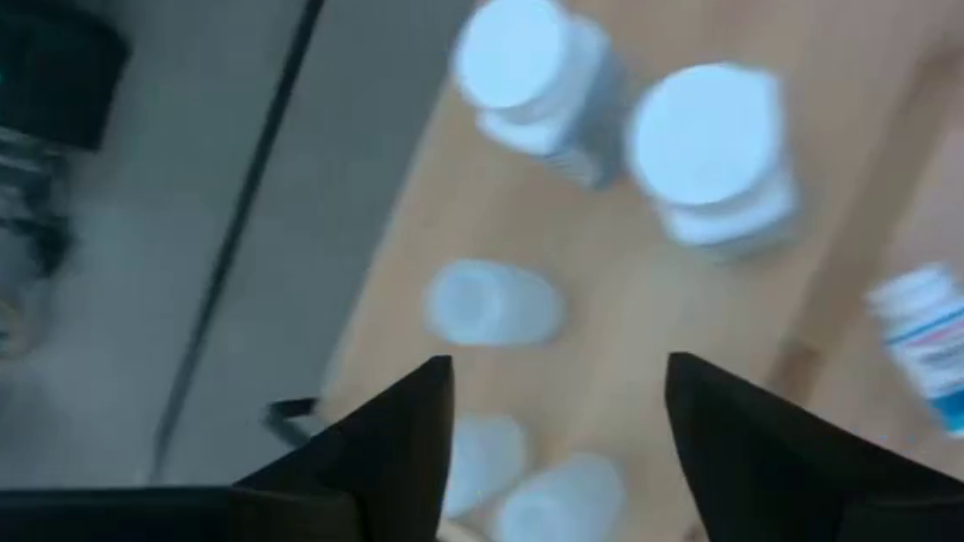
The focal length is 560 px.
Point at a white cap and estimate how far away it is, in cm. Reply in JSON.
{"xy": [705, 129], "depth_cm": 14.6}
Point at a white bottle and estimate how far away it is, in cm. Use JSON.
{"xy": [539, 72], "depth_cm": 17.0}
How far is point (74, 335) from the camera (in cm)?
211.8
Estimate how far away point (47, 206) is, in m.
2.27
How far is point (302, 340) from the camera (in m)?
1.58
